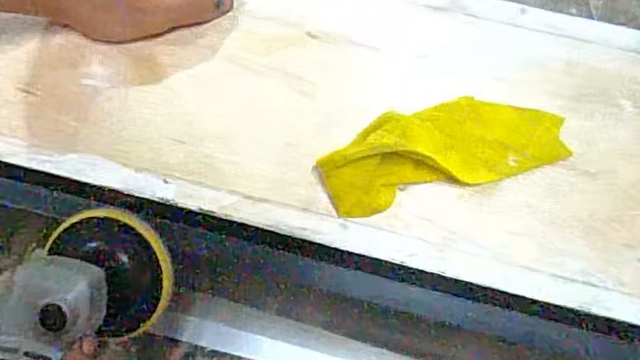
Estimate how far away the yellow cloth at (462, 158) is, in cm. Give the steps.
Endpoints: (321, 183), (561, 117)
Physical span ≈ 16.4 cm
Apparent span = √((561 − 321)² + (183 − 117)²) = 249 px
Focal length ≈ 580 px
Distance = focal length × physical span / apparent span = 580 × 16.4 / 249 = 38.2 cm
